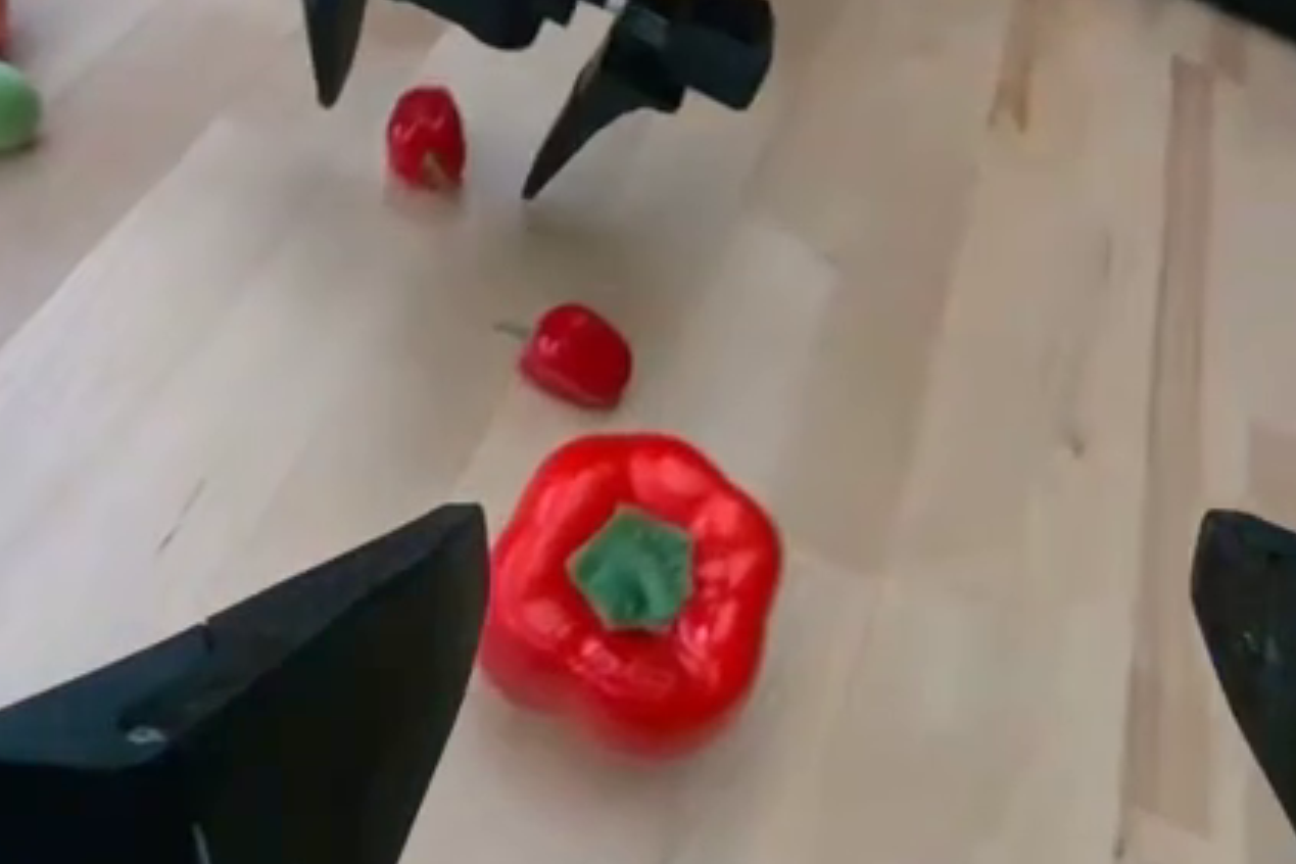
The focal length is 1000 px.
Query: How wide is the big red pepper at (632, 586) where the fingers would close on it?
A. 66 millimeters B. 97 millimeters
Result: A. 66 millimeters
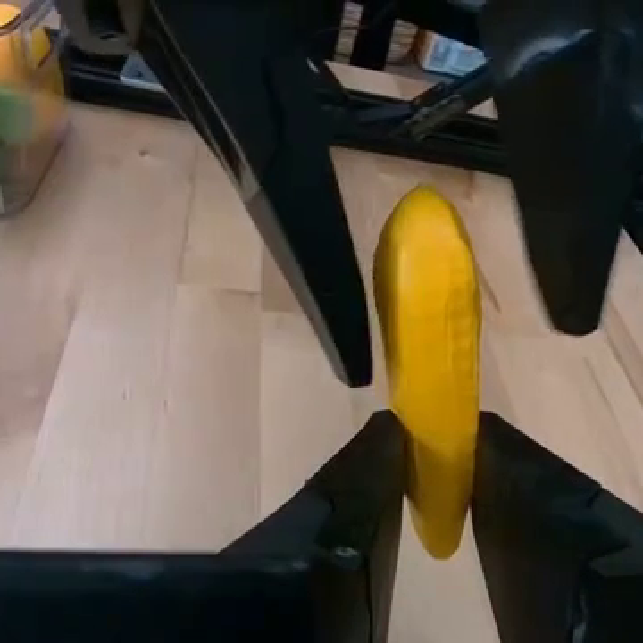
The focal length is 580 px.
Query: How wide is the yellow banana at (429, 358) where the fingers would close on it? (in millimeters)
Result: 16 millimeters
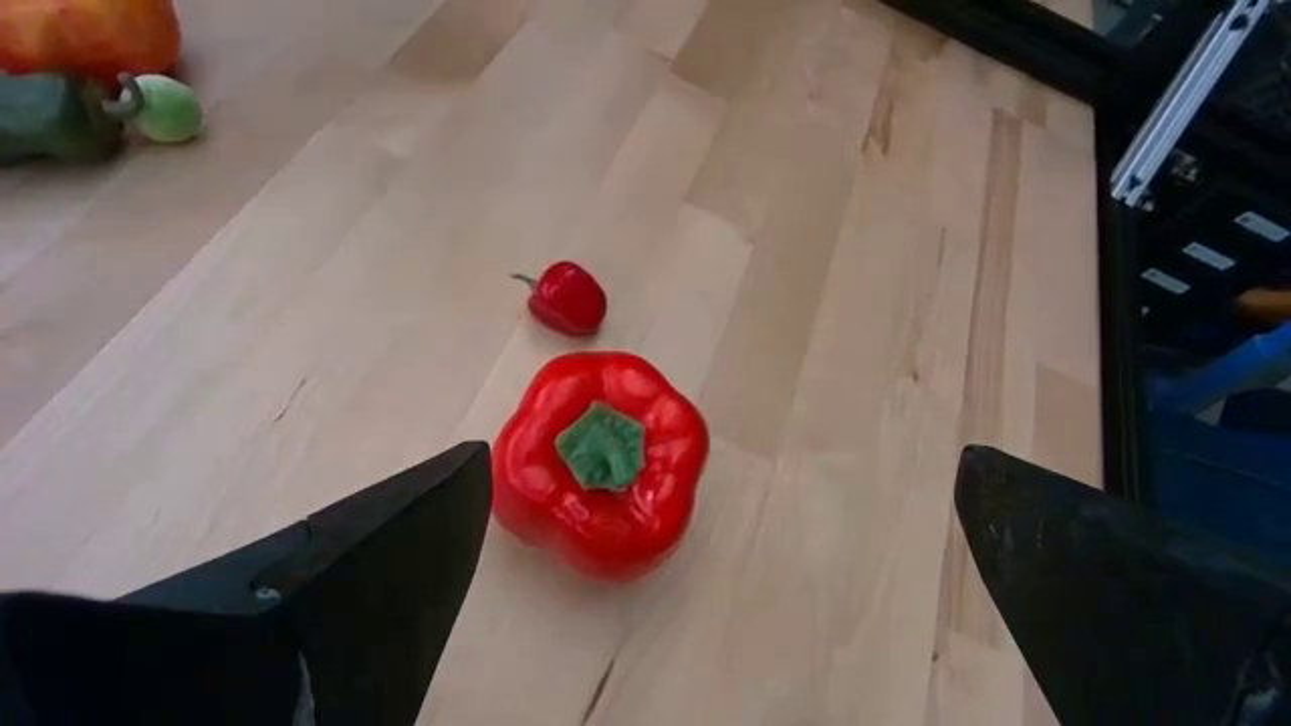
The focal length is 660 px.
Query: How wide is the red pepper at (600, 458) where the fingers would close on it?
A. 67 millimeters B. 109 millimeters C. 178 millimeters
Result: A. 67 millimeters
